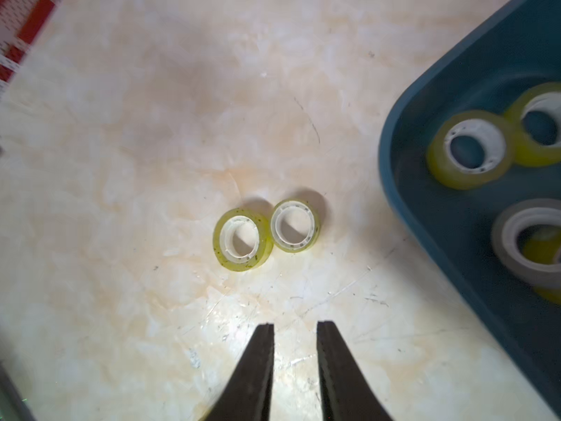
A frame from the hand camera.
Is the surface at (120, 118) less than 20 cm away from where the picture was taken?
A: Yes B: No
B
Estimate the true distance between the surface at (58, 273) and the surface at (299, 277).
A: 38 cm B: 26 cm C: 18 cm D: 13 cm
B
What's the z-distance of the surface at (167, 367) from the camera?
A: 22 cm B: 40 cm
A
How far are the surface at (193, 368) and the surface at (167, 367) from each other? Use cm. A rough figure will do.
3 cm
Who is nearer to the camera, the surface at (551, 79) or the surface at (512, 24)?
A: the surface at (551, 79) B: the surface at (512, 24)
B
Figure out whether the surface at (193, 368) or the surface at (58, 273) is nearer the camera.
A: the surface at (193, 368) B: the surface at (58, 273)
A
